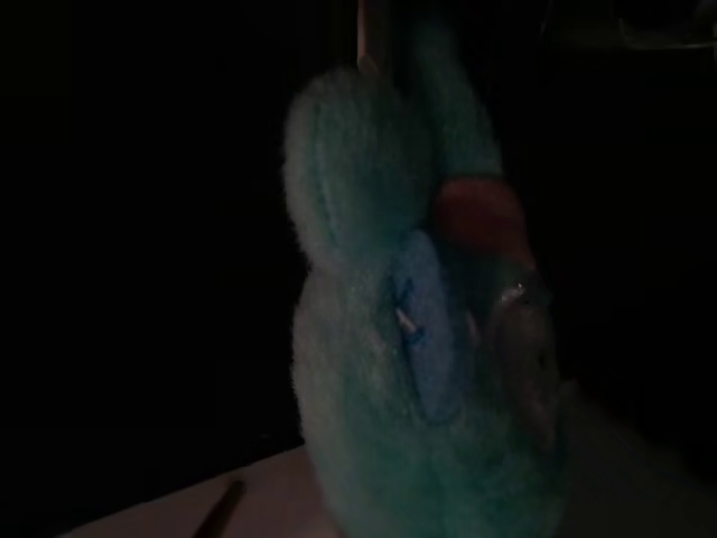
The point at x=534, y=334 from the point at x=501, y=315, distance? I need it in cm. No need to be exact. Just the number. 1
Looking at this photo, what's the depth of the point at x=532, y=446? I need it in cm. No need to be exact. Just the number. 9
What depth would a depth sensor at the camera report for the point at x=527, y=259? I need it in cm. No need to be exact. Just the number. 10
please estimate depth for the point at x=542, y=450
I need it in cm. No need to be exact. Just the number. 10
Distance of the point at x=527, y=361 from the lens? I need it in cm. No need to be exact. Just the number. 9
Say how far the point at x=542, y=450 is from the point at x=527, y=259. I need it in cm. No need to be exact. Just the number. 4
